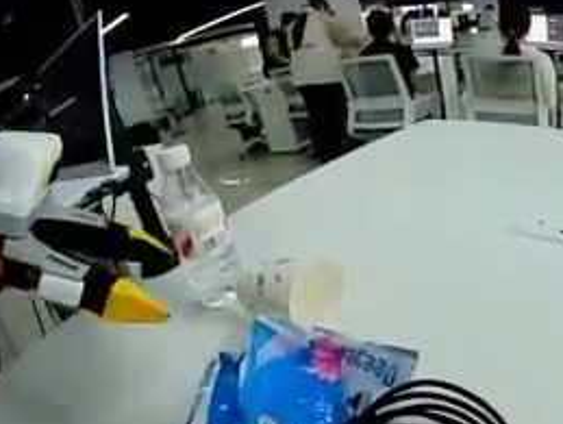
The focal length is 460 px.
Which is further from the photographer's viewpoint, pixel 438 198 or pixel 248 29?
pixel 248 29

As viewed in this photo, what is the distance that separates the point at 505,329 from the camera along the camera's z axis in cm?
34.4

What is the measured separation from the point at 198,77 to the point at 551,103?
3.922 metres

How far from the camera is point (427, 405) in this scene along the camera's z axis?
0.258 m

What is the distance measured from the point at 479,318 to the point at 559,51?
10.942ft

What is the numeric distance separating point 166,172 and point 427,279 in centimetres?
28.2

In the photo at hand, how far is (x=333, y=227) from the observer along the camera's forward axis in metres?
0.623

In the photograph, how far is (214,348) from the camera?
417mm

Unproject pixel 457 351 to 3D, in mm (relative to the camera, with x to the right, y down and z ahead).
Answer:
(141, 105, 334)

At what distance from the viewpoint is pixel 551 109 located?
2.345 m

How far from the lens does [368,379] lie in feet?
1.000

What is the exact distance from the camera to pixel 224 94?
16.952 ft

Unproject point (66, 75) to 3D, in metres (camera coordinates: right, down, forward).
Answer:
(-0.349, -0.254, 0.692)

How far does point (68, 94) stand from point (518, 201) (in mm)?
702

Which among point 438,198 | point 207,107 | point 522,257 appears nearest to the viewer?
point 522,257

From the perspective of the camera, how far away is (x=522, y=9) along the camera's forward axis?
7.028ft

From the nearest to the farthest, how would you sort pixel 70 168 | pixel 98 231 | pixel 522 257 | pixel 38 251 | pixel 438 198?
pixel 38 251, pixel 98 231, pixel 522 257, pixel 438 198, pixel 70 168

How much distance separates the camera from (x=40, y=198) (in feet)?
0.988

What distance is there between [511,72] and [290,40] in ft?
5.491

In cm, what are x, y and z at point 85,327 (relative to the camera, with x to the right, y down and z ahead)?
(-25.6, 13.6, 54.6)

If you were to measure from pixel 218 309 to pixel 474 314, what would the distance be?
0.877ft

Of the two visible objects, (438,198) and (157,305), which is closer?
(157,305)
